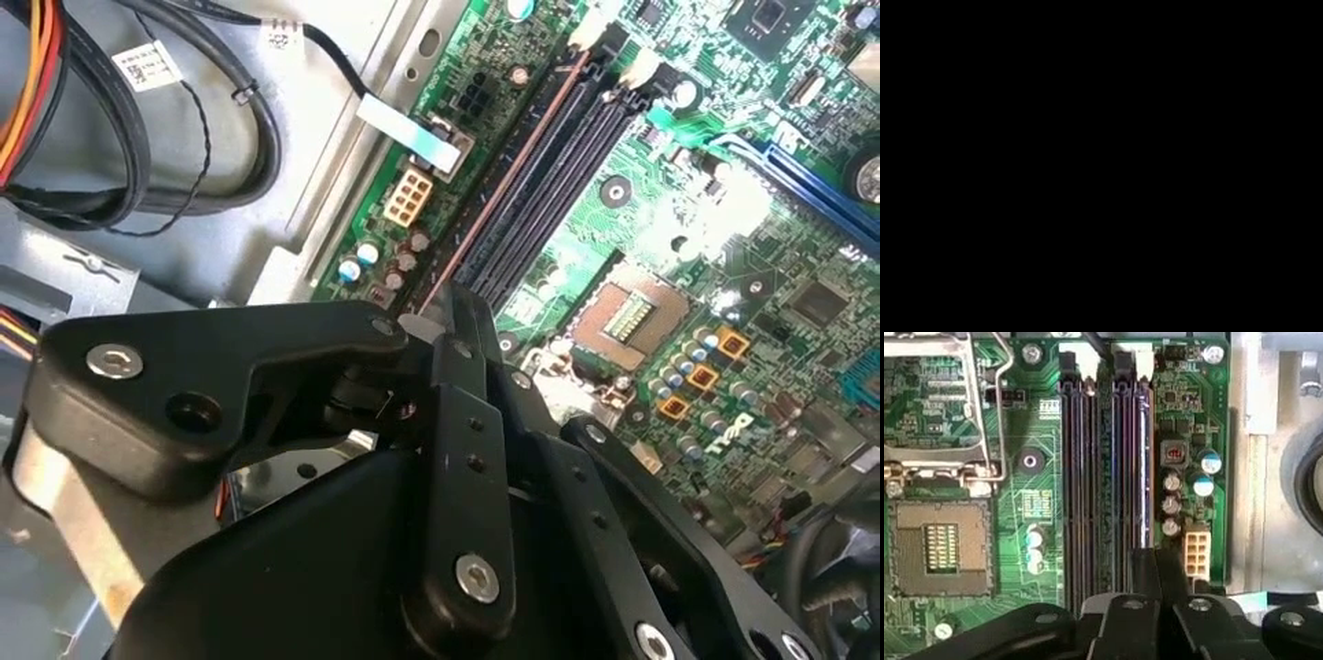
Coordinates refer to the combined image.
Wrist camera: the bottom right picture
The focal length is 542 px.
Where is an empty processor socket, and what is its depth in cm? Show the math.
Position in the image: (939, 543)
Edge pixels: (894, 548), (989, 548)
Size in the image = 989 − 894 = 95 px
Actual size ≈ 4.0 cm
Distance = focal length × actual size ÷ size in the image = 542 × 4.0 ÷ 95 = 22.8 cm
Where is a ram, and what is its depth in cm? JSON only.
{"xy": [1145, 481], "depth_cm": 21.2}
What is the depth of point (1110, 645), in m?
0.10
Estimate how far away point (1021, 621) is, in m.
0.11
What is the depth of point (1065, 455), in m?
0.21
